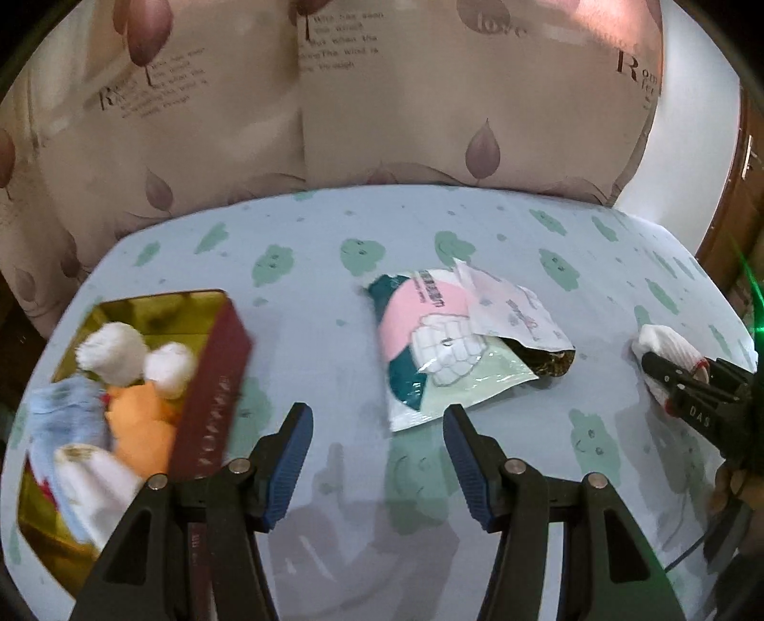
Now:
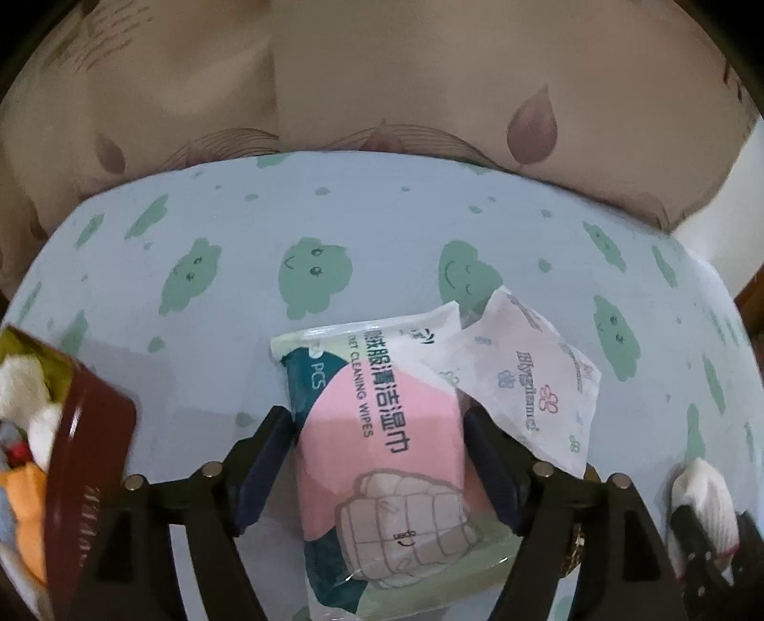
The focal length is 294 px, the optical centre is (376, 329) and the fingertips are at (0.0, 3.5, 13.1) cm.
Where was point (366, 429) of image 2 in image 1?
[422, 299]
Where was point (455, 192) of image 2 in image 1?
[437, 204]
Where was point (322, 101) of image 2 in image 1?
[337, 152]
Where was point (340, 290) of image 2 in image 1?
[381, 259]
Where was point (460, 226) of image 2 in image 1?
[443, 223]
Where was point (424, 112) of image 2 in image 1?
[408, 152]
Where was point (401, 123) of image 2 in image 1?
[393, 162]
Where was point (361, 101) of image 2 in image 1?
[364, 150]
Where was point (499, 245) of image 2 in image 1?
[470, 230]
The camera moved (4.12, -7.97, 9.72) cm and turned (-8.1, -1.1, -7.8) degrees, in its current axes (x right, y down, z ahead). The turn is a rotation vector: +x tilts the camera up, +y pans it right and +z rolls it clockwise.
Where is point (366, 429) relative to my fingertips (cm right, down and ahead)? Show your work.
Match in image 1: (422, 299)
Lens distortion: small
Corrected for the turn = (422, 299) rotated by (8.1, 1.1, 7.8) degrees = (436, 263)
Shift in y = 263 - 429 = -166 px
Pixels from centre = 263 - 329 = -66 px
Depth = (focal length × move down - pixels from centre × move ahead) / shift = (294 × (-7.97) - (-66) × 9.72) / (-166) = (-2343.18 - (-641.52)) / (-166) = -1701.66 / (-166) = 10.3 cm
Right of the camera = (x - centre x) × depth / focal length = (366 - 376) × 10.3 / 294 = -0.4 cm
Down from the camera = (y - centre y) × depth / focal length = (429 - 329) × 10.3 / 294 = 3.5 cm
Offset = (right, down, depth) - fingertips = (-0.4, 3.5, 10.3) - (0.0, 3.5, 13.1) = (-0.4, 0.0, -2.8) cm
If I closed now, would that point be between the fingertips? maybe
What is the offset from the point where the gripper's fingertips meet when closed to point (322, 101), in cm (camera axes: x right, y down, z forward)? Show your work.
Match in image 1: (337, 152)
Lens distortion: too large to triangulate
Depth by eye ≈ 20.8 cm
Right of the camera ≈ -5.1 cm
Down from the camera ≈ -21.1 cm
Offset = (right, down, depth) - fingertips = (-5.1, -21.1, 20.8) - (0.0, 3.5, 13.1) = (-5.1, -24.6, 7.7) cm
If I closed now, would that point be between the fingertips? no
